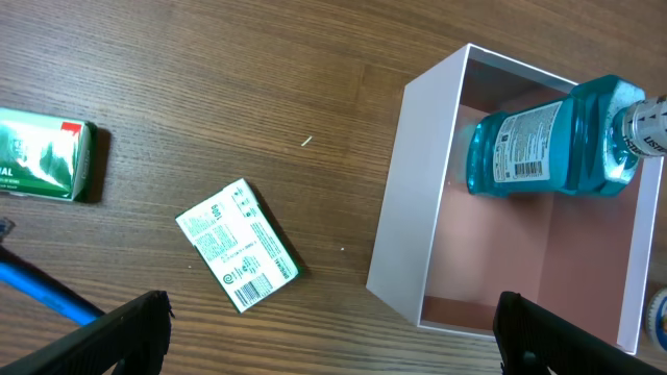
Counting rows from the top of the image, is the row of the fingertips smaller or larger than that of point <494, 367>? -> Smaller
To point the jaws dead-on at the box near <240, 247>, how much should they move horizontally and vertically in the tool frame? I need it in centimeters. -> Left by 6.8 cm, down by 7.6 cm
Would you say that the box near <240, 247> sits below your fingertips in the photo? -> No
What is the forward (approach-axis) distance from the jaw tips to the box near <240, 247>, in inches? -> 5.2 in
